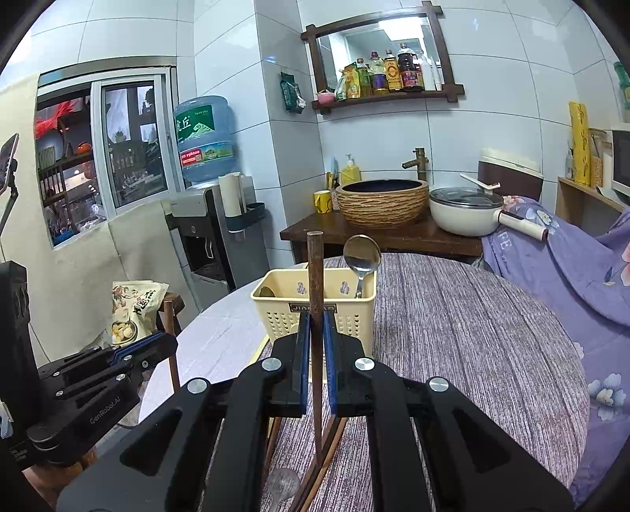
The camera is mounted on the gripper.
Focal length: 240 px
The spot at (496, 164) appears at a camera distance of 666 millimeters.
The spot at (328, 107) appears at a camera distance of 1081 millimeters.
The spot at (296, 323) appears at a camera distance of 272 millimeters.
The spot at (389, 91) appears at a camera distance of 887 millimeters.
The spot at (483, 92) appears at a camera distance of 713 millimeters.
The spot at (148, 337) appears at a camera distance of 148 millimeters.
